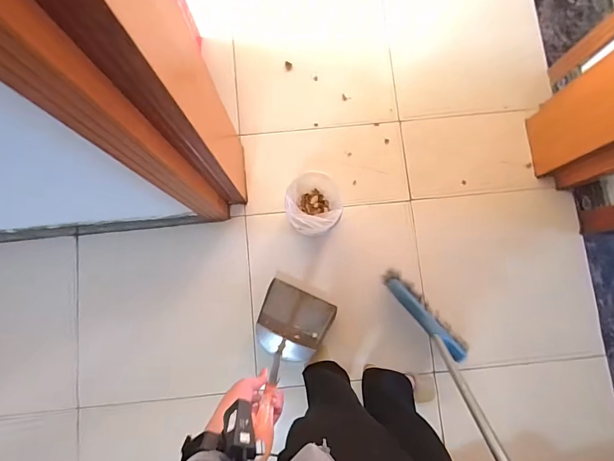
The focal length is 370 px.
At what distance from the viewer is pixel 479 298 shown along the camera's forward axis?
5.179ft

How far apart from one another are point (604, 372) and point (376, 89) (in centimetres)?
141.3

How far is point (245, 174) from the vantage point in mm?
1403

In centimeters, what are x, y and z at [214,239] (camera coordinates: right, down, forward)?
(-36.9, 3.7, 146.0)

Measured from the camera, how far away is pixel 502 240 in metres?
1.551

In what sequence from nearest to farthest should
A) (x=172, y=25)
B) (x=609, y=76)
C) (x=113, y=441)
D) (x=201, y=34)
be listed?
(x=172, y=25), (x=609, y=76), (x=113, y=441), (x=201, y=34)

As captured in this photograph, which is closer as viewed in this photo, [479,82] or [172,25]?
[172,25]

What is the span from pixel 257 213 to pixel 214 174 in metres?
0.376

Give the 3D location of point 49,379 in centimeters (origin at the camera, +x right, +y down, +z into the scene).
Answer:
(-102.8, 59.3, 146.8)

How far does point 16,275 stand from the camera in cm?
140.6

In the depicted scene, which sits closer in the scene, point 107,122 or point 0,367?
point 107,122

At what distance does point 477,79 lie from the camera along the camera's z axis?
1.651 m

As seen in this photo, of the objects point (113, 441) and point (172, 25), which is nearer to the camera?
point (172, 25)

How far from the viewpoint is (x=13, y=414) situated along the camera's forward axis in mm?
1371

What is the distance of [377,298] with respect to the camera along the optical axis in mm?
1335

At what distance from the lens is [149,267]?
4.719 ft

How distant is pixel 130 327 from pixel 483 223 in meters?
1.495

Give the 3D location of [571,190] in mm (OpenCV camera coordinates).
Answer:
(1048, -157, 1456)

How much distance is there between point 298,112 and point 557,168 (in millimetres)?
978

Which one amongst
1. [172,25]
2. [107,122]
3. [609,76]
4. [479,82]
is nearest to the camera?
[107,122]

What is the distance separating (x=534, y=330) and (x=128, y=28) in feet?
5.540

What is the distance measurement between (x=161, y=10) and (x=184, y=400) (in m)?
1.334

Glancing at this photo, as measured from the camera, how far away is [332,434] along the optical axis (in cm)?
47.7
